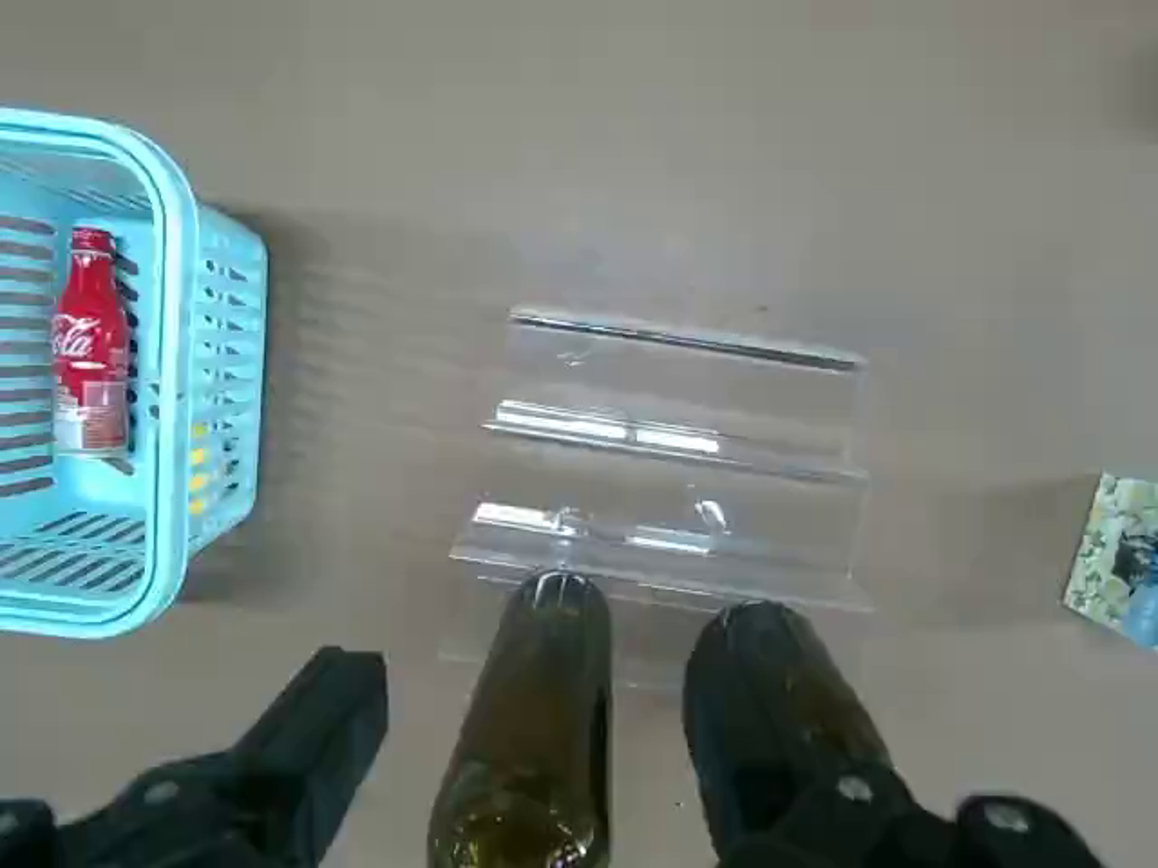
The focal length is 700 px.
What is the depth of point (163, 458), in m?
0.43
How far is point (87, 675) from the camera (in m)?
0.65
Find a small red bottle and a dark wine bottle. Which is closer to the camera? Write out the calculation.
Small red bottle: pixel (91, 326), depth ≈ 55.3 cm
Dark wine bottle: pixel (520, 803), depth ≈ 25.6 cm
Comparison: 25.6 < 55.3
Closer: dark wine bottle
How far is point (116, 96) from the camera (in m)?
0.57
